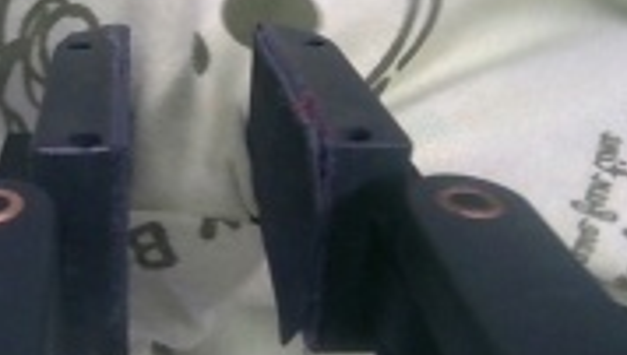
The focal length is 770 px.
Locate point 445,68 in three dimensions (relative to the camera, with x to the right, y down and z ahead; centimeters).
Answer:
(1.9, -1.7, 12.3)

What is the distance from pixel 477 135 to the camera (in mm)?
122

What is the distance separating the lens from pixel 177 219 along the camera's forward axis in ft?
0.360

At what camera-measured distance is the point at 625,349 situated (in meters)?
0.065

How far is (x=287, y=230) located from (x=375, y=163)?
0.052ft

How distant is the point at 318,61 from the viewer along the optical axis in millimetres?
101

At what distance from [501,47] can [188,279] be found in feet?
0.202

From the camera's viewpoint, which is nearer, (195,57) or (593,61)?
(195,57)

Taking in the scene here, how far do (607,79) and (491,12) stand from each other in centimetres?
2.4

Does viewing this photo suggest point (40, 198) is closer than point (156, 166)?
Yes

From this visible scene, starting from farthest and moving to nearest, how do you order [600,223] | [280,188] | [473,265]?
[600,223] → [280,188] → [473,265]

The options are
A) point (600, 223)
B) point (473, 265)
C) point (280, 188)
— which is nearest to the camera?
point (473, 265)

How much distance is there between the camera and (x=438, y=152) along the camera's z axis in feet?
0.386

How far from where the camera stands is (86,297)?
83 mm

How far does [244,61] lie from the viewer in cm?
11.0

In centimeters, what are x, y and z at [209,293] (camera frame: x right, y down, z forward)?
(-1.6, 1.7, 11.3)

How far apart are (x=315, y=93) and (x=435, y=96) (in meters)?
0.033

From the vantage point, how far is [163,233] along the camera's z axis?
0.110m

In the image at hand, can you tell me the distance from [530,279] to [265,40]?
49mm

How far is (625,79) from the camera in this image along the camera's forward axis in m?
0.138

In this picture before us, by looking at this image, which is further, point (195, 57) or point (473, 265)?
point (195, 57)

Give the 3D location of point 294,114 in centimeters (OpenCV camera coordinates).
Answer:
(-0.3, -0.8, 9.2)

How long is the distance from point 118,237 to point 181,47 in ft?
0.115
